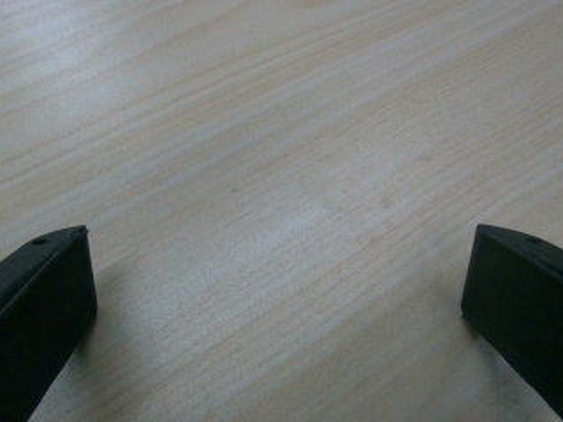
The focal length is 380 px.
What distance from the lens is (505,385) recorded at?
9.6 centimetres

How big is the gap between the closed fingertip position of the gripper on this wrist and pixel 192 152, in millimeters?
38

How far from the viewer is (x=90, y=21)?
13.9 centimetres

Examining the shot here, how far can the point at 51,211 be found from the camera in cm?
10.4

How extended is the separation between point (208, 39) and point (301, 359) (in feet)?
0.376

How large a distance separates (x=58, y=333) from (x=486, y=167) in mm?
124

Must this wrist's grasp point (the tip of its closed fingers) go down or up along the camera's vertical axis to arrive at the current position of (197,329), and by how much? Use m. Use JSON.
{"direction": "down", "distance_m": 0.022}

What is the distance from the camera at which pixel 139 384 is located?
0.087 meters

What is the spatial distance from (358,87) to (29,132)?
11.0cm

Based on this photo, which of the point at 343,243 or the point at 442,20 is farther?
the point at 442,20

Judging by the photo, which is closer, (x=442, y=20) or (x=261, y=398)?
(x=261, y=398)

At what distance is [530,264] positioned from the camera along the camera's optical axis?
0.072 m

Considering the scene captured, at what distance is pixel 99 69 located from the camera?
0.129 meters

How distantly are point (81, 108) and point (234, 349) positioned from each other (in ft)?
0.301

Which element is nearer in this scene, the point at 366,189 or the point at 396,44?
the point at 366,189

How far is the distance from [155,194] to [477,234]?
0.272 ft

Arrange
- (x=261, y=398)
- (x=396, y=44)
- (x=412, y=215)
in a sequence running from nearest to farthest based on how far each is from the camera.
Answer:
(x=261, y=398) → (x=412, y=215) → (x=396, y=44)

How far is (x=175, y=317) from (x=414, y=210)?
0.242 feet

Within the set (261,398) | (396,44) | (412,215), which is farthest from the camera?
(396,44)

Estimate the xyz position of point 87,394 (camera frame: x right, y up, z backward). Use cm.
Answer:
(-4.6, -4.3, -8.5)

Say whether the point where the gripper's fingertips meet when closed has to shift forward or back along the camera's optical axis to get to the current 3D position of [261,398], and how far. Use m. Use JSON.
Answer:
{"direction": "back", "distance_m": 0.025}

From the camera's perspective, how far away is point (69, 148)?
11.4cm

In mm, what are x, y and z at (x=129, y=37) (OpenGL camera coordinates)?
(-57, 65, -137)

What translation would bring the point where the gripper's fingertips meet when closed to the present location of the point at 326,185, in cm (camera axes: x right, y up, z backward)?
(1.4, 1.5, -0.2)

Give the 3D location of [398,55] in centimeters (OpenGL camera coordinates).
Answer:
(4.2, 5.7, -14.4)

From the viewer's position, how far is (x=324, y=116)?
128mm

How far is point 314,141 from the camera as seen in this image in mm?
123
